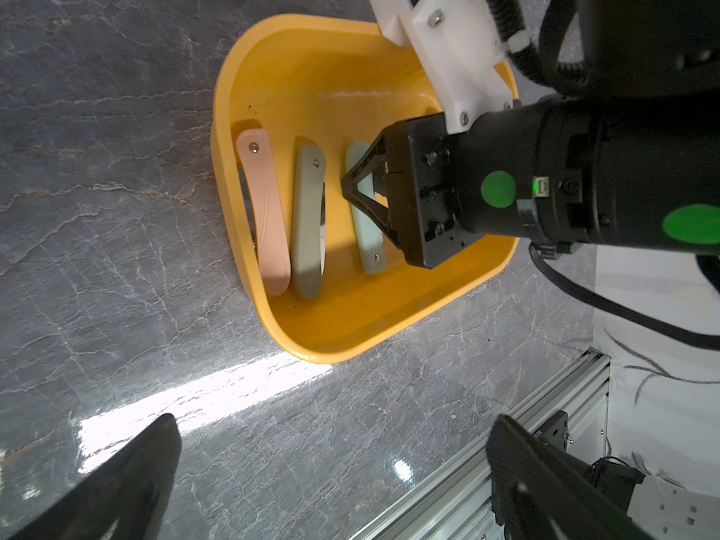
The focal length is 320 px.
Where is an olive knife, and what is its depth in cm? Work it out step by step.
Position in the image: (306, 215)
Opposite edges: (306, 299), (312, 144)
Size in pixels = √((312 − 306)² + (299 − 144)²) = 155 px
Actual size ≈ 10.0 cm
Depth = focal length × actual size / size in pixels = 320 × 10.0 / 155 = 20.6 cm
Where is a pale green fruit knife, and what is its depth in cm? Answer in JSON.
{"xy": [370, 249], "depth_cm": 25.6}
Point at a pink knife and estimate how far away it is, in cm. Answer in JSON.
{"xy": [265, 210], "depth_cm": 20.2}
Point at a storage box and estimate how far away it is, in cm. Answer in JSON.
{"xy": [311, 68], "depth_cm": 19.3}
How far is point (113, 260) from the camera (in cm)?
17.0
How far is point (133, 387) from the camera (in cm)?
18.0
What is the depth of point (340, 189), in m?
0.24
